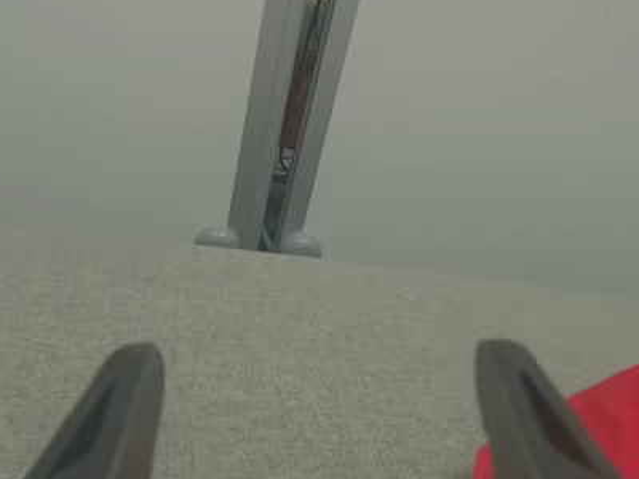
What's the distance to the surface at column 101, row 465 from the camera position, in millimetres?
Maybe 79 mm.
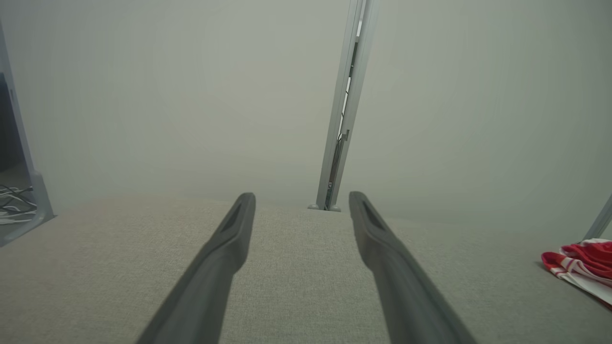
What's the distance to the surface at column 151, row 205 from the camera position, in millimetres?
Maybe 420 mm.
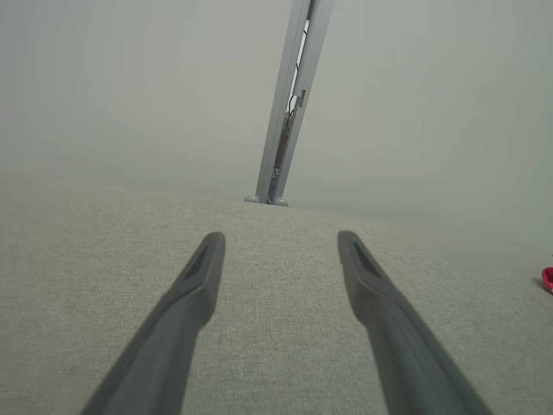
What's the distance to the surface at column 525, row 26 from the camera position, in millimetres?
Maybe 555 mm.
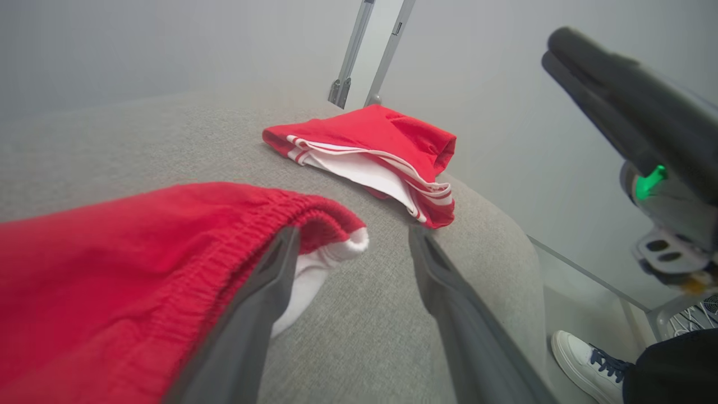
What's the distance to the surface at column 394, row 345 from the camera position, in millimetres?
Maybe 177 mm.
